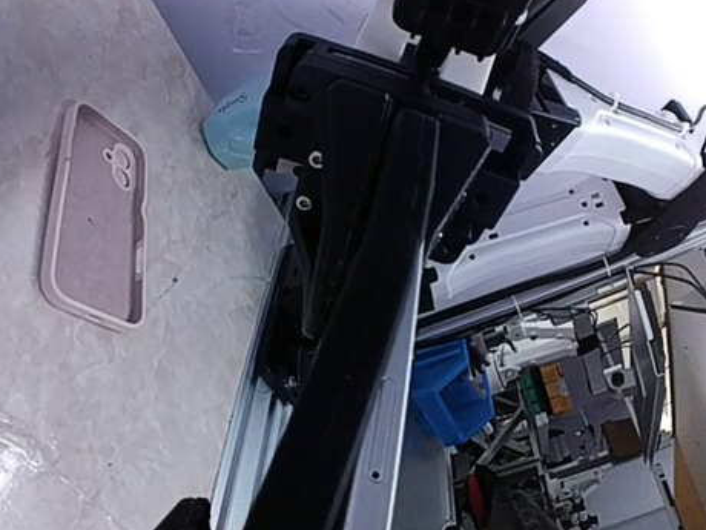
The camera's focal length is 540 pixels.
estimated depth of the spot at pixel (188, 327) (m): 0.38
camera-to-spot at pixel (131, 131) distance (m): 0.39
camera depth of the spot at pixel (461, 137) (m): 0.17
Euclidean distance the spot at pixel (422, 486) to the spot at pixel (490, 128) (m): 0.66
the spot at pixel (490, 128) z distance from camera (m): 0.19
